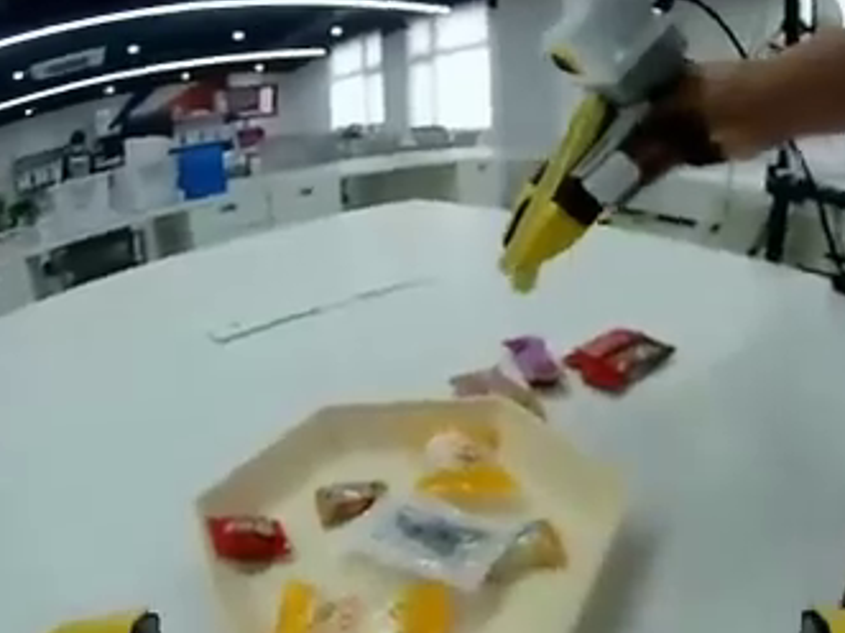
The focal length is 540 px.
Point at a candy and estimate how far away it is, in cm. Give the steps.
Position in the image: (345, 498)
Opposite edges: (318, 508), (381, 496)
Apparent size = √((381 - 318)² + (508 - 496)²) = 64 px
True size ≈ 3.6 cm
Distance from the camera = focal length × true size / apparent size = 540 × 3.6 / 64 = 30.4 cm
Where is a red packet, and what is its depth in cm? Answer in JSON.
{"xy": [619, 356], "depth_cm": 43.5}
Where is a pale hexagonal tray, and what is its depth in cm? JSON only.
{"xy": [516, 626], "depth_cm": 22.0}
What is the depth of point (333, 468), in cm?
32.8
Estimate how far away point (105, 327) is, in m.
0.627
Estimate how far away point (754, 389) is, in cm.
41.1
